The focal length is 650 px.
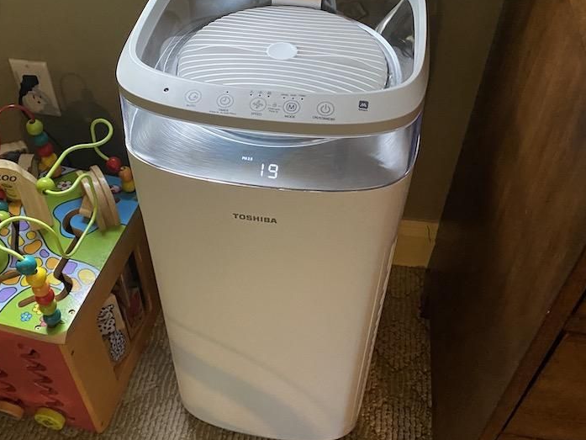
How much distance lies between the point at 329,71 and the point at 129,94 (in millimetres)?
237

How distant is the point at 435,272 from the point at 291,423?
0.41 meters

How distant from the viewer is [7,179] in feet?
3.26

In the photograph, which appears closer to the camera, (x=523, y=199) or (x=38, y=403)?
(x=523, y=199)

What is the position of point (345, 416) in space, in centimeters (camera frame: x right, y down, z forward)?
(9, 33, 110)

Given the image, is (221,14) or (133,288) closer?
(221,14)

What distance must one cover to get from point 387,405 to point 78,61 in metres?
0.86

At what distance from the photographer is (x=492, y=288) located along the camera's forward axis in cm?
83

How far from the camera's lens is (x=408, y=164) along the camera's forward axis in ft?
2.46

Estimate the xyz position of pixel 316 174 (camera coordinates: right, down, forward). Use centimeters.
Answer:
(3, -5, 74)

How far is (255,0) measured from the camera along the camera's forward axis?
947 millimetres

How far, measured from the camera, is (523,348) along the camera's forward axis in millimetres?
679

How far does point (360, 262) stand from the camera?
0.80 metres

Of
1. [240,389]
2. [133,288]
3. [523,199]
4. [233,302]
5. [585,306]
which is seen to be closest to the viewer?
[585,306]

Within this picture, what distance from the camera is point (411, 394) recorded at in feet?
4.06

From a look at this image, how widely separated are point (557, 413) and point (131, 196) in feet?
2.48

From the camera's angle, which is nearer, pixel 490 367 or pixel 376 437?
pixel 490 367

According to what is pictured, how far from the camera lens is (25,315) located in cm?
96

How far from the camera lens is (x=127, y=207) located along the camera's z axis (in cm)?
113

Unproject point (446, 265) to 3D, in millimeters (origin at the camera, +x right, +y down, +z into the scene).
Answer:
(268, 80, 1165)

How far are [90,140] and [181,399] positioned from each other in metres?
0.56

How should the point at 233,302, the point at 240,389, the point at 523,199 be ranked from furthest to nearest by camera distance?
1. the point at 240,389
2. the point at 233,302
3. the point at 523,199

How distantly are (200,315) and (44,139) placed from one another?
490 mm
